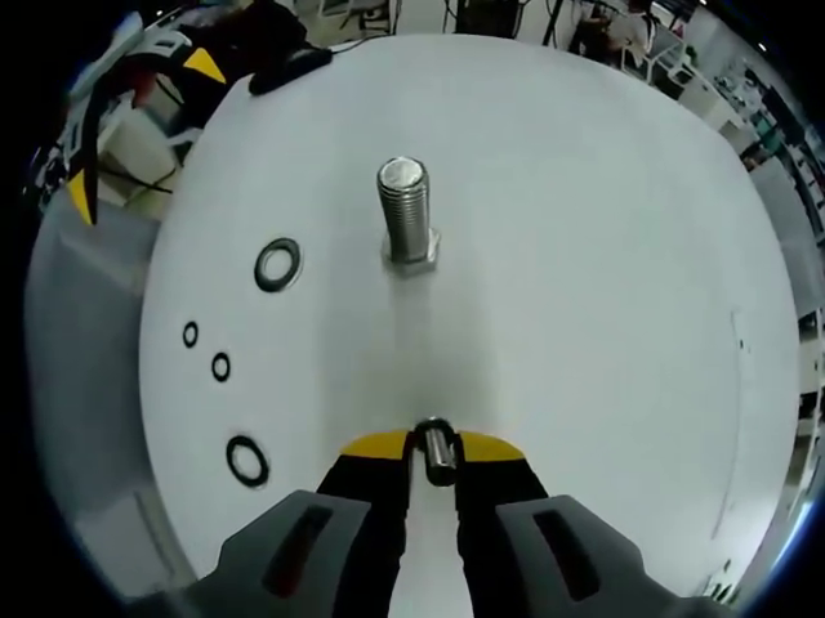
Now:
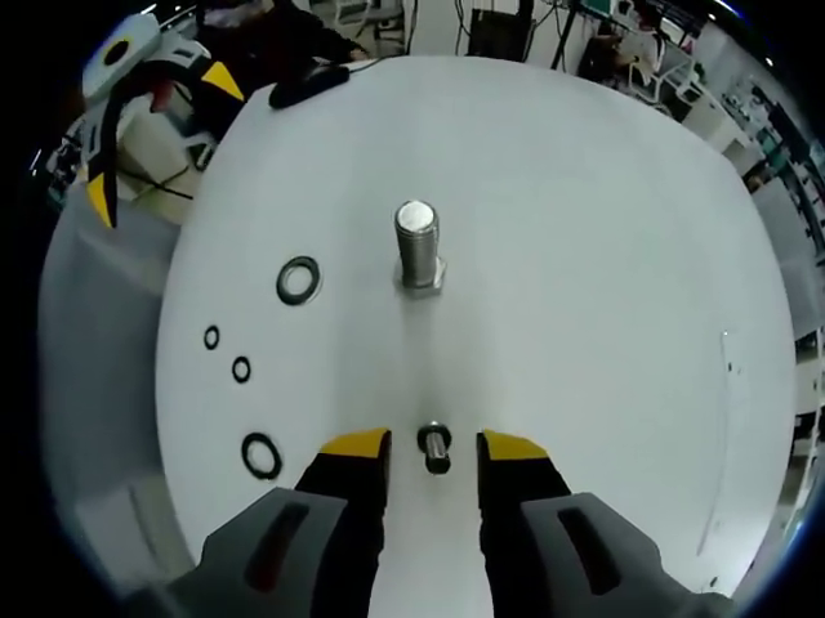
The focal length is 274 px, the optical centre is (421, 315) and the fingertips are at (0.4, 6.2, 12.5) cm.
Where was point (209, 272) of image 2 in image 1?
[189, 265]
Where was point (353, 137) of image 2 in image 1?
[336, 114]
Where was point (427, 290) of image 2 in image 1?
[420, 265]
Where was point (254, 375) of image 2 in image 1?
[233, 372]
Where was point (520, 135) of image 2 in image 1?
[513, 108]
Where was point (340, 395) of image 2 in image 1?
[327, 390]
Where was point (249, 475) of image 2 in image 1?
[235, 481]
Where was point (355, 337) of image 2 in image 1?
[340, 324]
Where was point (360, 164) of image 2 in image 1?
[343, 140]
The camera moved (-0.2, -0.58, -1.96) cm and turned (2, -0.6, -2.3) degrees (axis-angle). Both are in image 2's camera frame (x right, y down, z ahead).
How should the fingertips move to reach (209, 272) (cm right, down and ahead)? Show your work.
In image 1: (189, 265)
Lens distortion: too large to triangulate
Depth ≈ 17.7 cm
Right of the camera ≈ -17.8 cm
Down from the camera ≈ -3.6 cm
Offset = (right, down, depth) − fingertips = (-17.8, -3.6, 17.7) − (0.4, 6.2, 12.5) = (-18.2, -9.8, 5.2) cm
Between the fingers? no
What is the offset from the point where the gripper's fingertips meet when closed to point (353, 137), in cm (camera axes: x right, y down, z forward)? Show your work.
In image 1: (336, 114)
Lens distortion: too large to triangulate
Depth ≈ 20.9 cm
Right of the camera ≈ -6.3 cm
Down from the camera ≈ -16.5 cm
Offset = (right, down, depth) − fingertips = (-6.3, -16.5, 20.9) − (0.4, 6.2, 12.5) = (-6.7, -22.7, 8.4) cm
Between the fingers? no
